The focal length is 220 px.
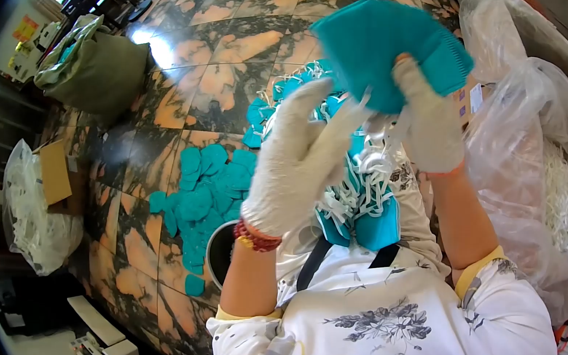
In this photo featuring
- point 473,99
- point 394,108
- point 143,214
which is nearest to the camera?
point 394,108

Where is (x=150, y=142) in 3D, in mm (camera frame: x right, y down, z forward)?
(-750, -198, 1084)

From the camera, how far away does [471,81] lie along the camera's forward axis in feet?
2.024

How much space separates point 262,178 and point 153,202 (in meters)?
1.023

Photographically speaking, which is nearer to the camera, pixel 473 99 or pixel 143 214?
pixel 473 99

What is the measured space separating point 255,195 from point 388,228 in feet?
0.762

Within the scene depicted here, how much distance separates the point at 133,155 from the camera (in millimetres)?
1126

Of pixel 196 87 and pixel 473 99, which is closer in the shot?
pixel 473 99

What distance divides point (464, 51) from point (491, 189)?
39.5 cm

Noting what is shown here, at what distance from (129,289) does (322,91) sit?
141.5cm

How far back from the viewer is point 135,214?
3.422 feet

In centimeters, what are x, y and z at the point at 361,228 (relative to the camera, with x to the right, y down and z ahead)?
(14.5, 9.6, 39.3)

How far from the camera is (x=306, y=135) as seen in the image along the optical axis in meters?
0.207

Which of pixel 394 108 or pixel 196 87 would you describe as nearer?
pixel 394 108

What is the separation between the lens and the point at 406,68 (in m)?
0.155

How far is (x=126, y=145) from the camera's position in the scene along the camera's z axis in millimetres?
1121

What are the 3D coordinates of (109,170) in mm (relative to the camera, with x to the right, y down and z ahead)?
(-1176, -63, 1160)

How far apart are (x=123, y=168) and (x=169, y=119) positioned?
451 millimetres

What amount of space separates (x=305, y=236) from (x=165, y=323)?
1048 millimetres

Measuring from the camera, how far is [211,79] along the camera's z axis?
1051 mm

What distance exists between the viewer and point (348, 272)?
0.340 metres

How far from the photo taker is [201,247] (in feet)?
2.887

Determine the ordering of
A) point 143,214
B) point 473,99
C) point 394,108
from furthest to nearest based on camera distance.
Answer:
point 143,214, point 473,99, point 394,108
